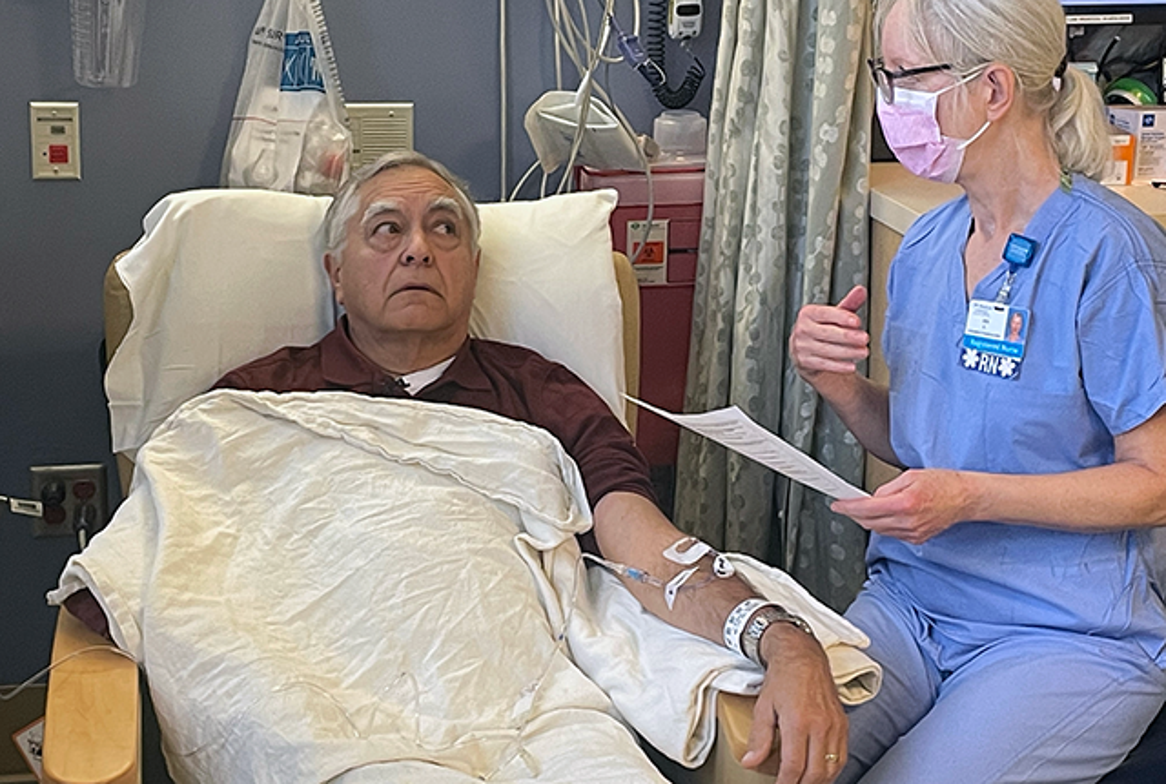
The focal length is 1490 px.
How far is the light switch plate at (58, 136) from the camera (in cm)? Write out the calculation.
Endpoints: (54, 101), (55, 179)
Real span ≈ 13.5 cm
Span in pixels = sqrt((55 - 54)^2 + (179 - 101)^2) = 78 px
Depth = focal length * real span / span in pixels = 1490 * 13.5 / 78 = 257.9 cm
